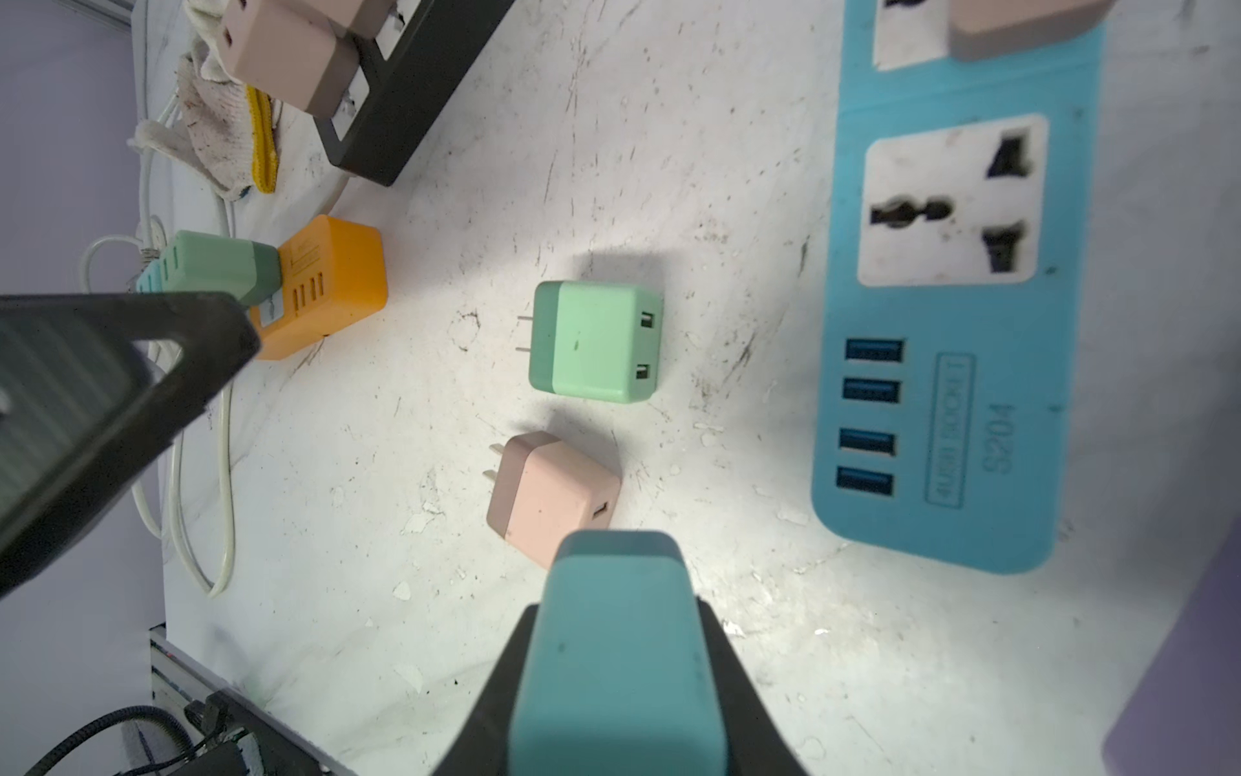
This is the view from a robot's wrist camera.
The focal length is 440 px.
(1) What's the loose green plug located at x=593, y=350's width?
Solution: I'd say 5.0 cm.
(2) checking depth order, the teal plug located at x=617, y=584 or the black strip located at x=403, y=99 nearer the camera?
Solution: Should be the teal plug.
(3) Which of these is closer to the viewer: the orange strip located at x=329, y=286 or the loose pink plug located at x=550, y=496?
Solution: The loose pink plug, I think.
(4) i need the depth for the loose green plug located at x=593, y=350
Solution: Estimated at 15.9 cm.
